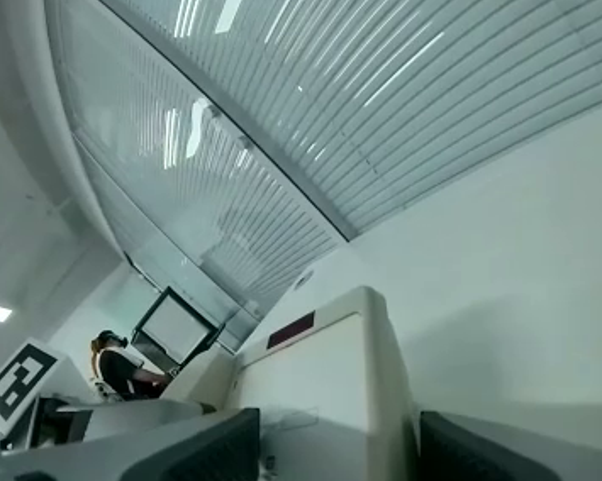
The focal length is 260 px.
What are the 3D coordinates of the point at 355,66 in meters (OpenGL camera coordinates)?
(0.075, 0.269, -0.360)

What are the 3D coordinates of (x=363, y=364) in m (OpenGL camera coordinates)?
(0.022, -0.045, -0.083)

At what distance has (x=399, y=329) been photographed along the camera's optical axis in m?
0.19

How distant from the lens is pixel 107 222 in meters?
2.59

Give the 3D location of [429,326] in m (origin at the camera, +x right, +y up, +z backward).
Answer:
(0.095, -0.062, -0.167)

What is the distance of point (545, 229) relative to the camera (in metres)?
0.14

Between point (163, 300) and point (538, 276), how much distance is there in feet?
6.31

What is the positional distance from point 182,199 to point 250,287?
484 millimetres

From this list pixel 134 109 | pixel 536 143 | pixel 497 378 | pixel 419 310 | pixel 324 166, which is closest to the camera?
pixel 497 378

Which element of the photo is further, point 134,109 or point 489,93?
point 134,109

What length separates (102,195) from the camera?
190.5 centimetres

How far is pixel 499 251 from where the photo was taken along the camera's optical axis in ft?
0.55

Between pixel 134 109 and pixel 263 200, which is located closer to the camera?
pixel 263 200

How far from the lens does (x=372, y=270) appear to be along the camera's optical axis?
1.138ft

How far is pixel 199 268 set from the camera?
1.45 metres

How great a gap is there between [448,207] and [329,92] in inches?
10.76

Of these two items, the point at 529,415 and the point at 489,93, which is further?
the point at 489,93

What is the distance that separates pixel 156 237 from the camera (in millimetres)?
1608

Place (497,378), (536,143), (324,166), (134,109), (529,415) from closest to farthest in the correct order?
1. (529,415)
2. (497,378)
3. (536,143)
4. (324,166)
5. (134,109)

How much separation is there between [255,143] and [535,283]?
56.4 centimetres

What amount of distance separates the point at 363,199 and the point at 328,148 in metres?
0.12

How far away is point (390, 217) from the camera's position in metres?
0.48

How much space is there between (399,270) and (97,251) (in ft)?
16.02
